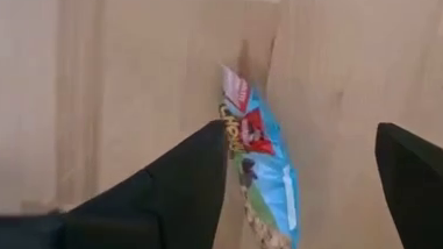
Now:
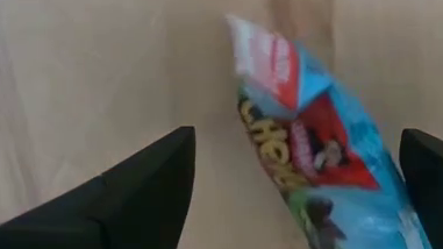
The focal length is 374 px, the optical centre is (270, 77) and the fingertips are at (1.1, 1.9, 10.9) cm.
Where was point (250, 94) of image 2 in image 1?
[226, 103]
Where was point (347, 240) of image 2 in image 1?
[257, 179]
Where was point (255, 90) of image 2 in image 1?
[228, 101]
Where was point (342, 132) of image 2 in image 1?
[262, 126]
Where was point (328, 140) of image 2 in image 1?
[256, 129]
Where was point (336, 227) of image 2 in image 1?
[254, 173]
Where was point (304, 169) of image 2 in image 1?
[243, 140]
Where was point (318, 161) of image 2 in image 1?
[250, 137]
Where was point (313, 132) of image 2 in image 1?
[250, 124]
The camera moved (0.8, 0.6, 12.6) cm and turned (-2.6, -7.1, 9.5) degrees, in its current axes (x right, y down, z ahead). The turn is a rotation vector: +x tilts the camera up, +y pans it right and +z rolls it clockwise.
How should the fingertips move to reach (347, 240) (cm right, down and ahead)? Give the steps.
In image 1: (257, 179)
Lens distortion: small
With the camera's turn undone = (257, 179) rotated by (2.6, 7.1, -9.5) degrees = (319, 159)
Disparity in y = 159 - 240 = -81 px
Pixels from centre = 159 - 77 = 82 px
Depth = (focal length * move down - pixels from centre * move ahead) / disparity = (374 * 0.6 - 82 * 12.6) / (-81) = (224.4 - 1033.2) / (-81) = -808.8 / (-81) = 10.0 cm
Right of the camera = (x - centre x) * depth / focal length = (347 - 270) * 10.0 / 374 = 2.1 cm
Down from the camera = (y - centre y) * depth / focal length = (240 - 77) * 10.0 / 374 = 4.4 cm
Offset = (right, down, depth) - fingertips = (2.1, 4.4, 10.0) - (1.1, 1.9, 10.9) = (1.0, 2.5, -0.9) cm
Between the fingers? no
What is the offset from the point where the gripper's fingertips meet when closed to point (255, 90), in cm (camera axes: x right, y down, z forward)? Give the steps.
In image 1: (228, 101)
Lens distortion: small, but the parallax is too slight for a reliable depth
Estimated depth ≈ 10.5 cm
Right of the camera = (x - centre x) * depth / focal length = (255 - 270) * 10.5 / 374 = -0.4 cm
Down from the camera = (y - centre y) * depth / focal length = (90 - 77) * 10.5 / 374 = 0.4 cm
Offset = (right, down, depth) - fingertips = (-0.4, 0.4, 10.5) - (1.1, 1.9, 10.9) = (-1.5, -1.5, -0.4) cm
Between the fingers? maybe
